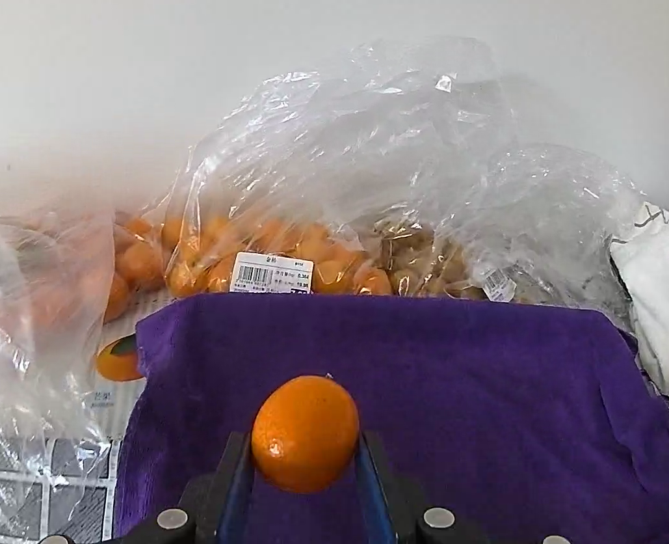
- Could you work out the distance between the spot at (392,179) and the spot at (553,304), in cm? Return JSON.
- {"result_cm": 16.8}
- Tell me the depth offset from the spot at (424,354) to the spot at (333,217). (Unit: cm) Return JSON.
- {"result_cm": 5.0}
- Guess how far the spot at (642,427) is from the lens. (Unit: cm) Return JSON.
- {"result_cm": 20.5}
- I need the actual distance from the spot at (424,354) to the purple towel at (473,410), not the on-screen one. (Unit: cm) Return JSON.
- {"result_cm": 5.1}
